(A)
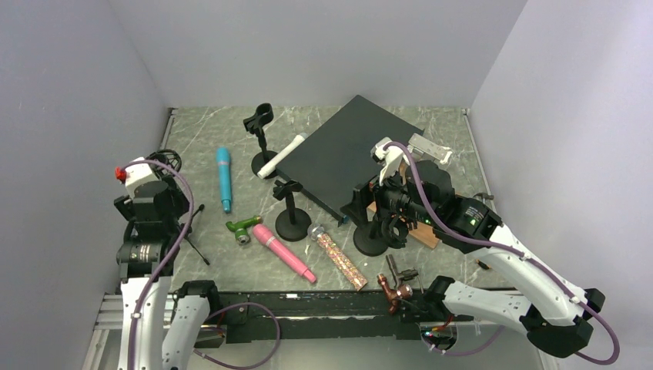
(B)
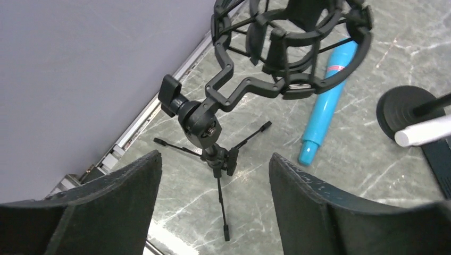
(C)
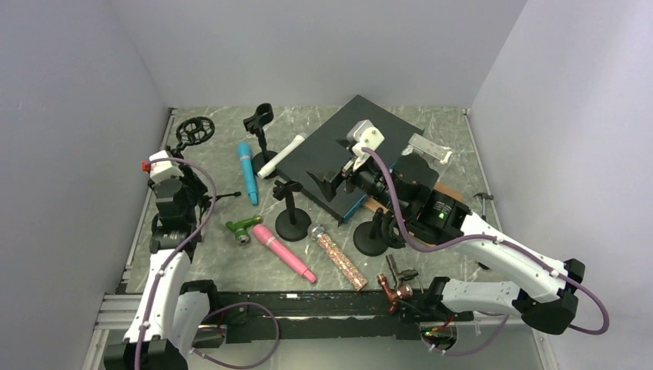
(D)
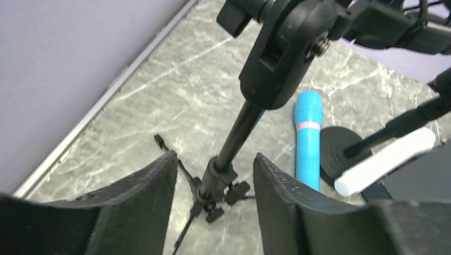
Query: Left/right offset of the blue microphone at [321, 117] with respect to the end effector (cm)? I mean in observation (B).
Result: right by 16.2 cm
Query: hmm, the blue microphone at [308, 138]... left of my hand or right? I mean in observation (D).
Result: right
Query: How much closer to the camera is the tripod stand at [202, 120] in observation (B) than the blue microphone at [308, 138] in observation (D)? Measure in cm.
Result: 23.1 cm
